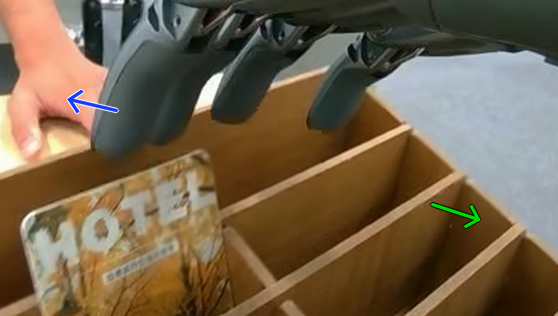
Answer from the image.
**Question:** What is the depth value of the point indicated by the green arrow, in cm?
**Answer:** 22.0

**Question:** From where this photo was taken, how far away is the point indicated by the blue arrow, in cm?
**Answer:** 41.0

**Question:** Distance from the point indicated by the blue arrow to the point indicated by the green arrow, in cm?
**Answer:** 29.7

